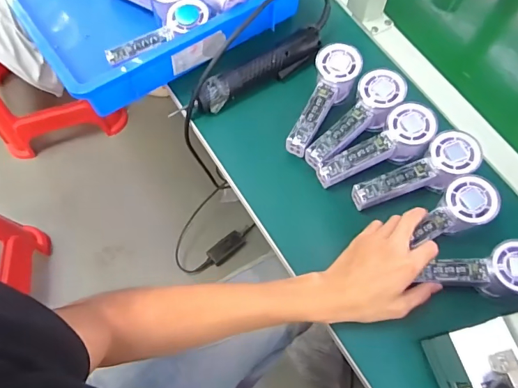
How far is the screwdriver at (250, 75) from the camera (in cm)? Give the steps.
Edge pixels: (194, 104), (320, 40)
True span parallel to the image plane ~ 19.3 cm
Span in pixels = sqrt((320 - 194)**2 + (104 - 40)**2) = 141 px
Focal length ~ 410 px
Depth = focal length * true span / span in pixels = 410 * 19.3 / 141 = 56.1 cm
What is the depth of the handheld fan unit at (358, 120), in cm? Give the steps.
Edge pixels: (395, 72), (315, 170)
True span parallel to the image plane ~ 16.1 cm
Span in pixels = sqrt((395 - 315)**2 + (170 - 72)**2) = 127 px
Depth = focal length * true span / span in pixels = 410 * 16.1 / 127 = 52.0 cm
